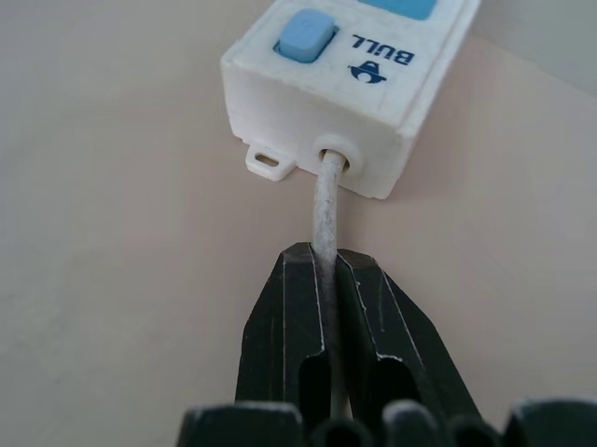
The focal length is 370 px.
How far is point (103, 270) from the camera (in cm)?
11.7
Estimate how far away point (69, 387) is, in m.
0.101
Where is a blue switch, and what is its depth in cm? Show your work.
Location: (304, 34)
Edges: (287, 23), (323, 47)
Apparent size = sqrt((323 - 287)^2 + (47 - 23)^2) = 43 px
Physical size ≈ 1.4 cm
Depth = focal length * physical size / apparent size = 370 * 1.4 / 43 = 12.0 cm
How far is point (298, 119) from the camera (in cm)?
11.7
